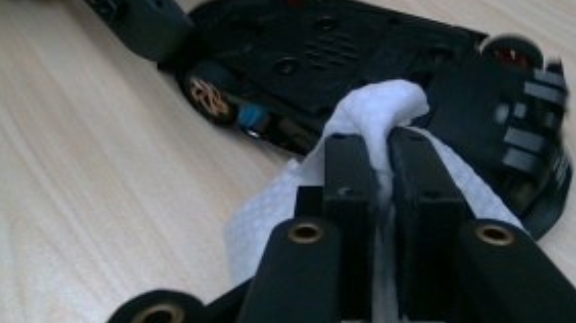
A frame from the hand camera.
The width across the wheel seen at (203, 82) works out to 2.3 centimeters.
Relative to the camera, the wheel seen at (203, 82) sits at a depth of 16.2 centimeters.
